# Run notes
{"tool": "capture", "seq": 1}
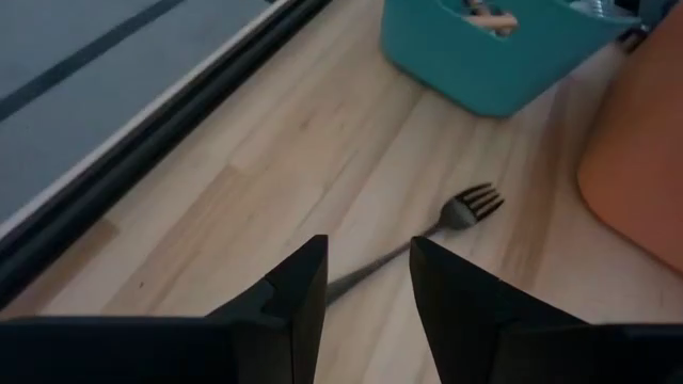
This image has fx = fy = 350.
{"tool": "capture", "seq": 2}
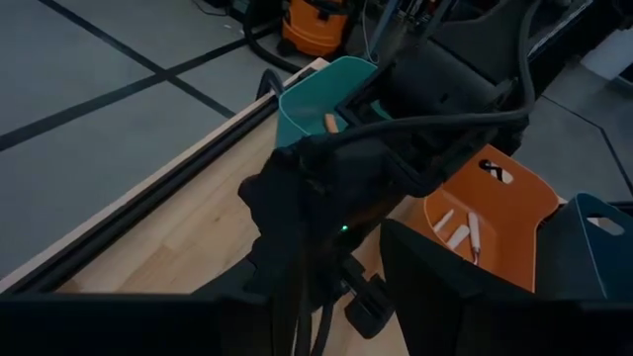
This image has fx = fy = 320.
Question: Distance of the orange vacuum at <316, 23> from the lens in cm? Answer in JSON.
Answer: {"answer_cm": 238.5}

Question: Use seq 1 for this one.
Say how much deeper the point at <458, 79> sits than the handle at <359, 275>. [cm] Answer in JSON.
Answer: {"answer_cm": 5.9}

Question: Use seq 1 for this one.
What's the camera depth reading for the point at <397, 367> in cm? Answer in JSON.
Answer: {"answer_cm": 20.8}

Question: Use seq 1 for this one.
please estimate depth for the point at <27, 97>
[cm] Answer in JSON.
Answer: {"answer_cm": 115.4}

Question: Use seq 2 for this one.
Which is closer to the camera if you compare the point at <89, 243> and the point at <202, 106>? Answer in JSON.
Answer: {"answer": "point at <89, 243>"}

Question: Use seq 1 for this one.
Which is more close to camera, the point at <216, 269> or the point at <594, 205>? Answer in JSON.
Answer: {"answer": "point at <216, 269>"}

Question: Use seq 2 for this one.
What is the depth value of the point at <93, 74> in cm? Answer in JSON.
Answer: {"answer_cm": 166.7}

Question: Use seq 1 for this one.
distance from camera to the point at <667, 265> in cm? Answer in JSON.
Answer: {"answer_cm": 27.9}

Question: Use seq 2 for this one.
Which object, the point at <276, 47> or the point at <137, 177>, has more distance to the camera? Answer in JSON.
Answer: {"answer": "point at <276, 47>"}

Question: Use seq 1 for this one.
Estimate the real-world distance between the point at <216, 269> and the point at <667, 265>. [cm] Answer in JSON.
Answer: {"answer_cm": 34.9}

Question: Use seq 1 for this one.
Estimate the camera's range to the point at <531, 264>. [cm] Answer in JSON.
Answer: {"answer_cm": 25.7}

